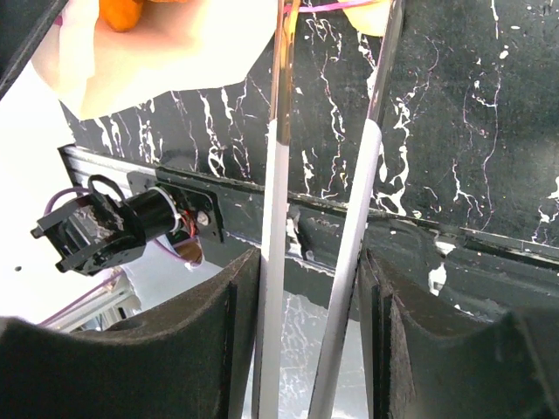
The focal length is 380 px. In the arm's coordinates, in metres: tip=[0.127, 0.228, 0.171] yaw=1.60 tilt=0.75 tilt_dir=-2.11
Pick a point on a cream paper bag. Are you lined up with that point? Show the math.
Cream paper bag: at (193, 45)
Spot straight below the gripper: (310, 256)
Error right in the image ≈ -0.165 m
Error up in the image ≈ 0.063 m
Image right, in the arm's axes = (cos(yaw), sin(yaw)) = (cos(1.60), sin(1.60)) = (-0.029, 1.000)
Image up, in the arm's axes = (-sin(yaw), cos(yaw)) = (-1.000, -0.029)
Move = error right × image right + error up × image up = -0.165 × (-0.029, 1.000) + 0.063 × (-1.000, -0.029) = (-0.058, -0.167) m
Target = tip + move = (0.127, 0.228) + (-0.058, -0.167) = (0.069, 0.061) m
Distance to move = √((-0.058)² + (-0.167)²) = 0.177 m
Lined up (within 0.02 m)? 0.177 ≥ 0.02, so no
